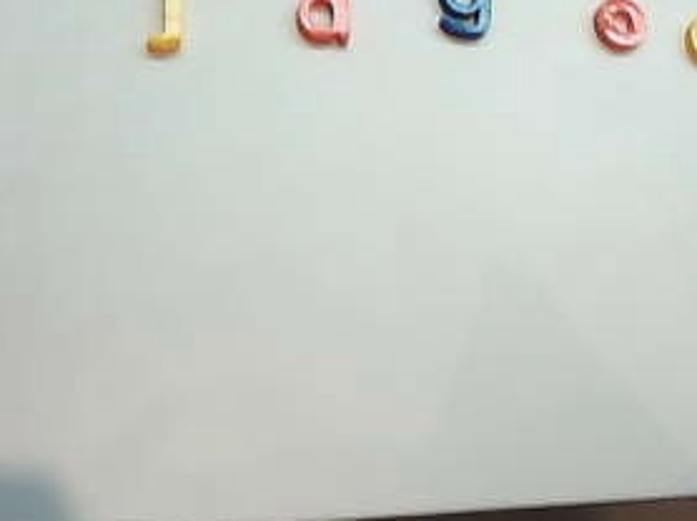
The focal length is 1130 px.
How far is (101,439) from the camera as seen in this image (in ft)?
1.36

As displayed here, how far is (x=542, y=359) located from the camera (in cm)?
45.0

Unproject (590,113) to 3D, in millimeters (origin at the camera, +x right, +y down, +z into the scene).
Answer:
(104, -63, 482)

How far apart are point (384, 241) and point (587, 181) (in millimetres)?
93

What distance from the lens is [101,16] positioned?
45.1 cm

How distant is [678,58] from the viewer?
0.50 m

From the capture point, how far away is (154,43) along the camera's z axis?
0.45 m

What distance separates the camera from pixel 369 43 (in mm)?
470

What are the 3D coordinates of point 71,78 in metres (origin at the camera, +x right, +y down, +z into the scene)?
(-0.102, -0.068, 0.443)

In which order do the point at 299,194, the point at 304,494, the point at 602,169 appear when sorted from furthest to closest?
1. the point at 602,169
2. the point at 299,194
3. the point at 304,494

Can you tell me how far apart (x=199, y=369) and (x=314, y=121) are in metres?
0.10

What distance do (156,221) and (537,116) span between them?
0.16m

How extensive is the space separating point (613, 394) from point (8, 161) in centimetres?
24.3

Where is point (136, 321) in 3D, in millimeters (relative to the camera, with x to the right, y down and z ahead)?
(-73, 21, 425)

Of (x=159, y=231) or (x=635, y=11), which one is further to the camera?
(x=635, y=11)

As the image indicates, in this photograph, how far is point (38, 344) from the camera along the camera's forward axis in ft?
1.37

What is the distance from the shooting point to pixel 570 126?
1.572 ft

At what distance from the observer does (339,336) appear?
0.44 metres

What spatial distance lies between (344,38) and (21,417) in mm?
183

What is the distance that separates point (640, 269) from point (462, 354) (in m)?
0.09

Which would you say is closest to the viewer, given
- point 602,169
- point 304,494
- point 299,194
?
point 304,494

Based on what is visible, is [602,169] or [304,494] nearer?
[304,494]
